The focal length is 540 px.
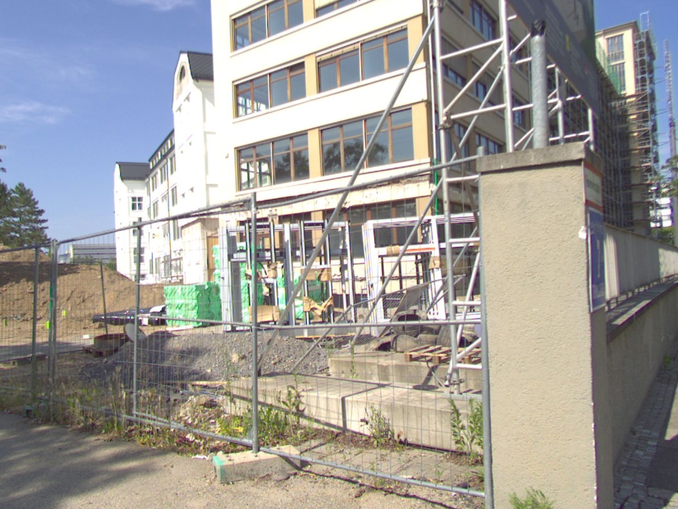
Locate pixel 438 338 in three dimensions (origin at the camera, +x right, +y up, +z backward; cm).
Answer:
(128, -107, -738)

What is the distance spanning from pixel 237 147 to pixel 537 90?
29303 millimetres

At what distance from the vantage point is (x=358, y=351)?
10598mm

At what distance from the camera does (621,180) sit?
68761mm

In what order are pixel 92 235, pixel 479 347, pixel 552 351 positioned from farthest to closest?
pixel 479 347, pixel 552 351, pixel 92 235

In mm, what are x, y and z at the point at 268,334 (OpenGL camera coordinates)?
(-1389, -1532, -10569)

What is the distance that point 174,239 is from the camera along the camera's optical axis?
6657 cm

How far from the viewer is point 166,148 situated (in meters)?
68.2

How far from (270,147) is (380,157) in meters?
9.11

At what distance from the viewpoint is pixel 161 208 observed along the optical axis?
73.3 meters

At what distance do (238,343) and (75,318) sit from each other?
1301 centimetres

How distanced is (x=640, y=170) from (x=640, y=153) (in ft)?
12.1

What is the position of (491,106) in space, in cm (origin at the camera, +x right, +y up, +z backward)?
(116, 111, -439)

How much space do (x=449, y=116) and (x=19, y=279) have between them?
23338 mm

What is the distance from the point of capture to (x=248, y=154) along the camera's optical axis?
106 feet

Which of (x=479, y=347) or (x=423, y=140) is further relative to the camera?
(x=423, y=140)

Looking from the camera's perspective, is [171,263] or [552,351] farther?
[171,263]

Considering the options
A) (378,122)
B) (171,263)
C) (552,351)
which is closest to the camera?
(378,122)

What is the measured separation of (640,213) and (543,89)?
73.2 metres

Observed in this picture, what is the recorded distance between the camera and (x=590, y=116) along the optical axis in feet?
25.7

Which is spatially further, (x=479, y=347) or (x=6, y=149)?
(x=6, y=149)

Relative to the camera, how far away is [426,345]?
7.25 meters

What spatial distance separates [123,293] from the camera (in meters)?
21.0
